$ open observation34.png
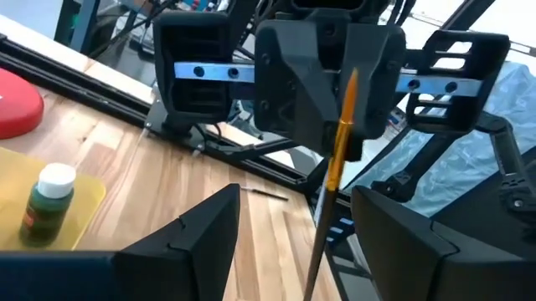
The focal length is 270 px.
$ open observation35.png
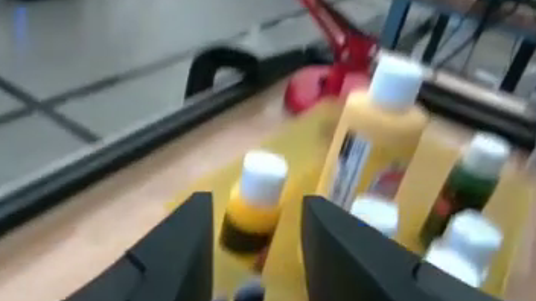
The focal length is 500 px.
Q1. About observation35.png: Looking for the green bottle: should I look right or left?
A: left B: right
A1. B

